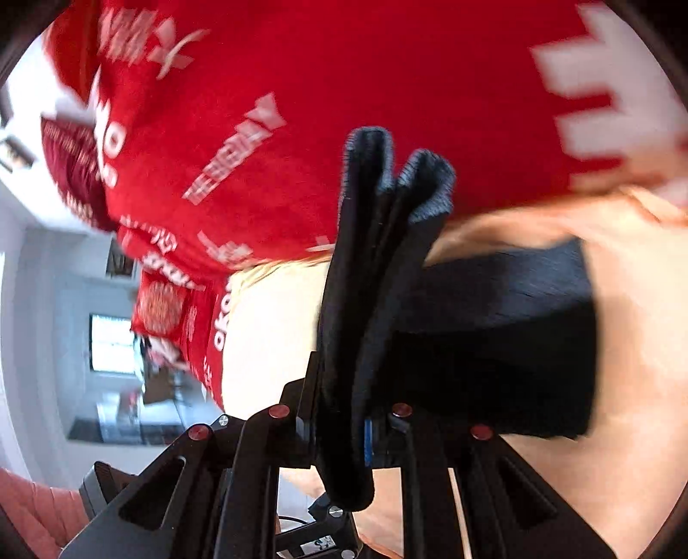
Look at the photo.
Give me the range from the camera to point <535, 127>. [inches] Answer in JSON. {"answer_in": 4.7}
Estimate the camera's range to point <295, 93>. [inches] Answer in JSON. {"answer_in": 7.0}
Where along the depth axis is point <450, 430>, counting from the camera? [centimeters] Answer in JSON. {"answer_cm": 7.1}
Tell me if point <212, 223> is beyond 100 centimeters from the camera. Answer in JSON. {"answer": false}
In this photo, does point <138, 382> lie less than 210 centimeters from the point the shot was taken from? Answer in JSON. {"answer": false}
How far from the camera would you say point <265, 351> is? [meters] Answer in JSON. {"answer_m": 0.590}
